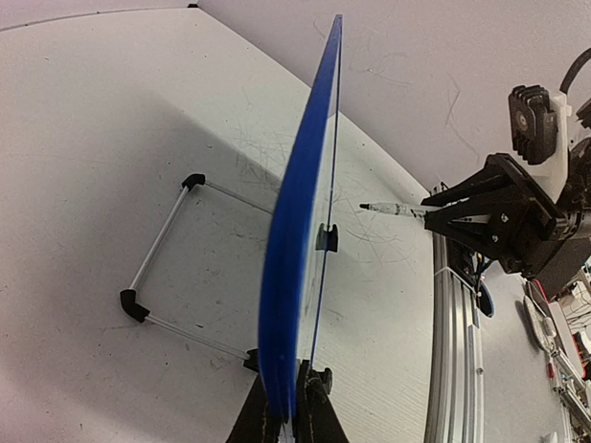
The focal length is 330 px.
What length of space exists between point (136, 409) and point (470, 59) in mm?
758

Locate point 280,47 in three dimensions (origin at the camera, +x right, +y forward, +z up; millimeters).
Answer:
(-34, 679, 402)

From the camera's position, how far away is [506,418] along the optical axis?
365 millimetres

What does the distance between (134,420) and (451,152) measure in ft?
2.43

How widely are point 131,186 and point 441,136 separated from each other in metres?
0.64

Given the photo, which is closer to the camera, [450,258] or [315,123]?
[315,123]

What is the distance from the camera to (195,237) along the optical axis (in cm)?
27.4

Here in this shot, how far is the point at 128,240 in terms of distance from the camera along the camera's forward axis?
0.23 meters

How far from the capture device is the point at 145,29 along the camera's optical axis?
1.464 feet

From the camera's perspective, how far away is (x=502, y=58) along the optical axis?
0.53 meters

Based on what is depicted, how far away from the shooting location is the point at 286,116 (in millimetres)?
517

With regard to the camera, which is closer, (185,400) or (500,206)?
(185,400)

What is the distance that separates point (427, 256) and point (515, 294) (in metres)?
0.40

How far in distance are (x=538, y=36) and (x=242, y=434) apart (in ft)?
2.57

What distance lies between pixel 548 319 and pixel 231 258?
855mm

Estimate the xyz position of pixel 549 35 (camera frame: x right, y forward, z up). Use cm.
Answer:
(53.1, 45.7, 38.2)

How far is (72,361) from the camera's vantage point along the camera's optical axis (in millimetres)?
157

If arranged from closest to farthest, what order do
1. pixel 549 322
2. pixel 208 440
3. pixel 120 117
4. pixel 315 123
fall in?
1. pixel 315 123
2. pixel 208 440
3. pixel 120 117
4. pixel 549 322

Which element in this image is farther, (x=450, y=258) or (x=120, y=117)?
(x=450, y=258)

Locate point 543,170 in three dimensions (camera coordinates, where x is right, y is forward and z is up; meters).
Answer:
(0.189, 0.197, 0.038)

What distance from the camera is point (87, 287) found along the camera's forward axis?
0.19 meters

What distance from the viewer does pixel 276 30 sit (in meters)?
0.66

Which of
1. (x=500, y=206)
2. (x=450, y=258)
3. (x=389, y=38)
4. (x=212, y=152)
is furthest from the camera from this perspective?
(x=389, y=38)
